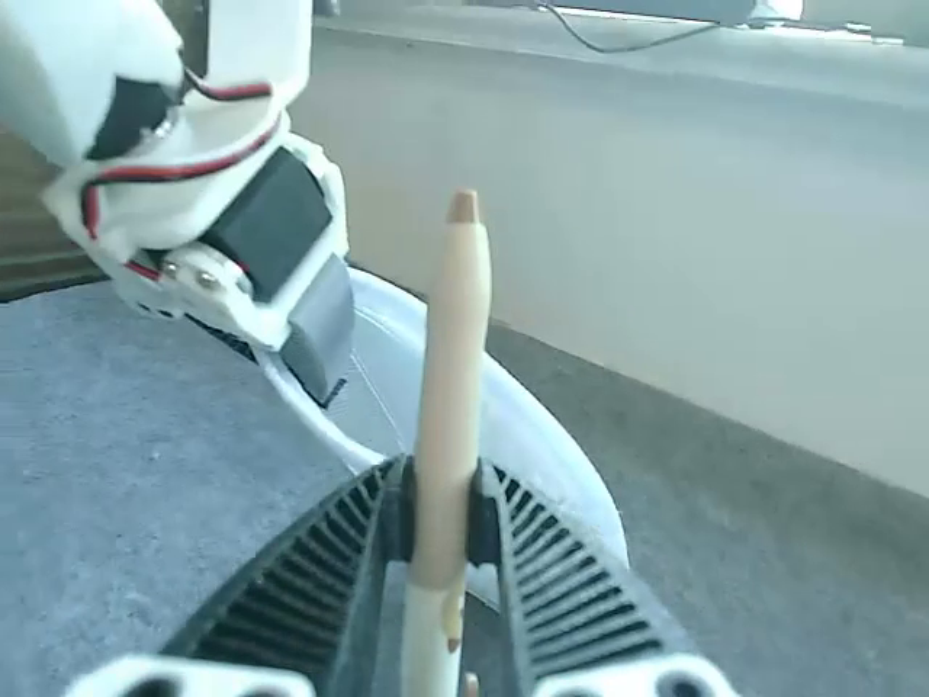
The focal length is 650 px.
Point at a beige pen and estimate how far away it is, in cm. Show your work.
Position in the image: (452, 350)
Endpoints: (417, 441), (477, 447)
Size in pixels = sqrt((477 - 417)^2 + (447 - 441)^2) = 60 px
True size ≈ 1.2 cm
Distance = focal length * true size / size in pixels = 650 * 1.2 / 60 = 13.0 cm
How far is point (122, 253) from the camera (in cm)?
15.9
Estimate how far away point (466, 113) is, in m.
0.601
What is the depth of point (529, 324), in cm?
64.1
